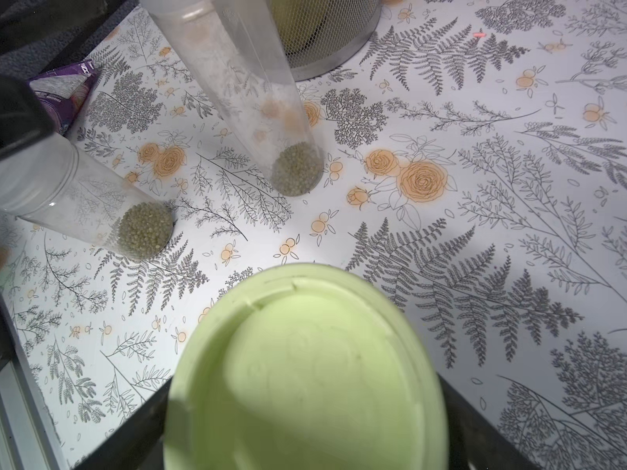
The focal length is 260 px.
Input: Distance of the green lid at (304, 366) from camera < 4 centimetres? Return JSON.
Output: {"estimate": false}
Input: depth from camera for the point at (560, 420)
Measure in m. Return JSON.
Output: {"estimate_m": 0.166}
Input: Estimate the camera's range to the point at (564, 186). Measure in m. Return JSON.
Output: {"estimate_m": 0.214}
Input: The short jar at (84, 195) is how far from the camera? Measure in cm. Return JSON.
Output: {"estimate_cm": 19.6}
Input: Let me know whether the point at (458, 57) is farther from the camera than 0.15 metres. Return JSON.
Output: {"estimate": true}
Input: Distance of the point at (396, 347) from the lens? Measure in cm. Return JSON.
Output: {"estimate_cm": 6.9}
